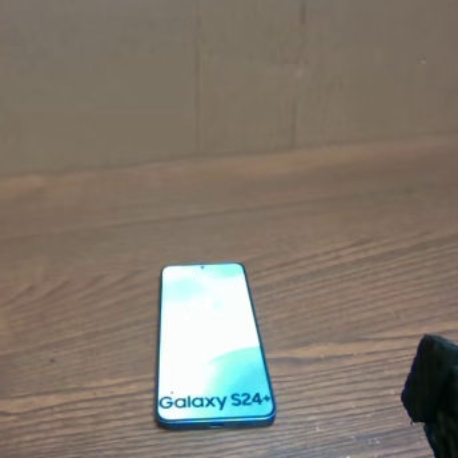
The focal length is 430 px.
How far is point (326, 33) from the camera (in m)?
0.591
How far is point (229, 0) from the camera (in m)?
0.551
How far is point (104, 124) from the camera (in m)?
0.595
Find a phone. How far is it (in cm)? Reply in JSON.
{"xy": [215, 386], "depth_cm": 28.4}
